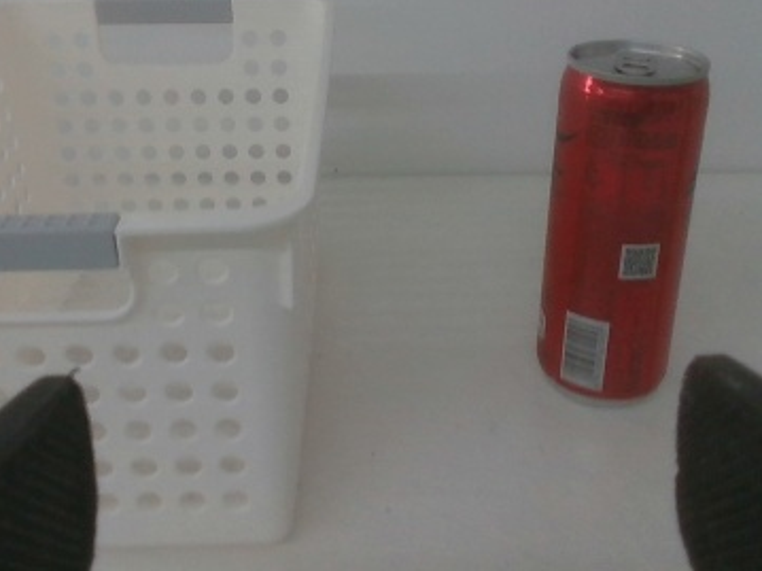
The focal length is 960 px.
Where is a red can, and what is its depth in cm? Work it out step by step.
Pixel: (625, 221)
Opposite edges: (551, 212), (688, 230)
Span in the image = √((688 − 551)² + (230 − 212)²) = 138 px
True span ≈ 5.2 cm
Distance from the camera = focal length × true span / span in the image = 960 × 5.2 / 138 = 36.2 cm
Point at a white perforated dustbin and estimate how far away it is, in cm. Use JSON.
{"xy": [37, 264], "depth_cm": 26.8}
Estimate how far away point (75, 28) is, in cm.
51.7
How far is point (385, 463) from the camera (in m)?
0.39
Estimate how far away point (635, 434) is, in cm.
40.4
